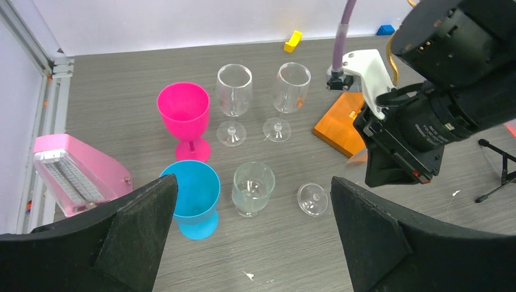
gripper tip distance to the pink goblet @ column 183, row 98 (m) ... 0.358
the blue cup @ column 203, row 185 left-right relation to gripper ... left
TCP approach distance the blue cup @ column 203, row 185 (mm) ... 137
